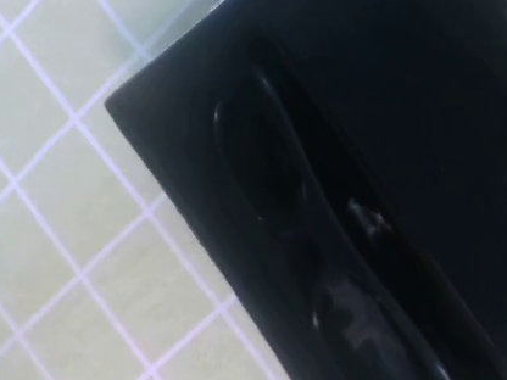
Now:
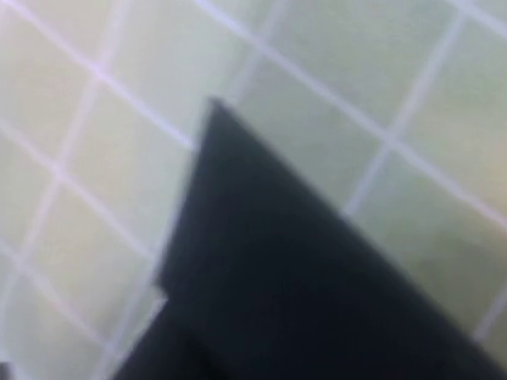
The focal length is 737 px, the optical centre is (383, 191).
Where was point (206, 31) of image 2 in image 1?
out of view
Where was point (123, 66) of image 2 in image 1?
out of view
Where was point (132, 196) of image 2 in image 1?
out of view
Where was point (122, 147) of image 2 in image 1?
out of view
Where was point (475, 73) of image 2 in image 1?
out of view
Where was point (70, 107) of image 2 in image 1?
out of view
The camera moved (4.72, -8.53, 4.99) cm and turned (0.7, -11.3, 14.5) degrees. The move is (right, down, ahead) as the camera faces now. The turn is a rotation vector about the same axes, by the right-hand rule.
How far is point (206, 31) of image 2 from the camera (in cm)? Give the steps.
In image 1: out of view, so can't triangulate
Depth by eye ≈ 21.8 cm
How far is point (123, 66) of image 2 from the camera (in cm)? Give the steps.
In image 1: out of view, so can't triangulate
Depth by eye ≈ 23.2 cm
